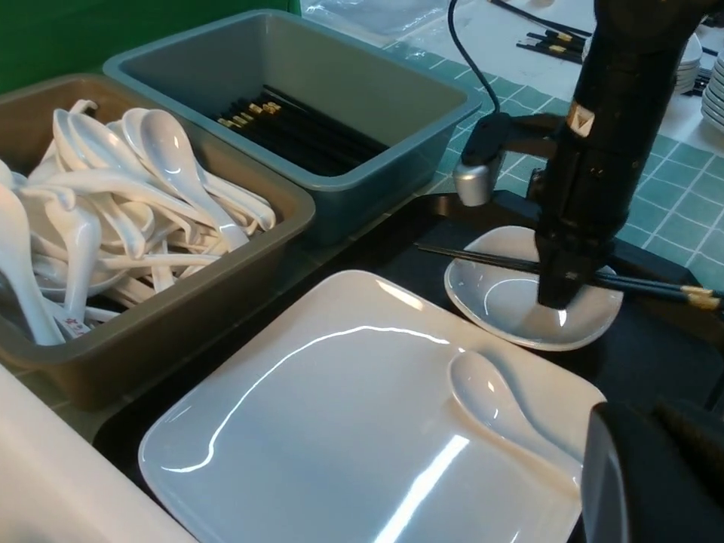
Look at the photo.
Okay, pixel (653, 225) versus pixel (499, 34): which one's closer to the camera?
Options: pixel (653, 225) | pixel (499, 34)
pixel (653, 225)
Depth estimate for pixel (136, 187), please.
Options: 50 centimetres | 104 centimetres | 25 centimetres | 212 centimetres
50 centimetres
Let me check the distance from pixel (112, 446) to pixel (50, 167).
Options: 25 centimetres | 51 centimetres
25 centimetres
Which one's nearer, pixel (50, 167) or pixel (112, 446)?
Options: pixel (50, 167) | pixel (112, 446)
pixel (112, 446)
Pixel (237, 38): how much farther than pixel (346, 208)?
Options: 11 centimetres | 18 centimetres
18 centimetres
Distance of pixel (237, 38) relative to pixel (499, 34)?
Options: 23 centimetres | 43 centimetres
43 centimetres
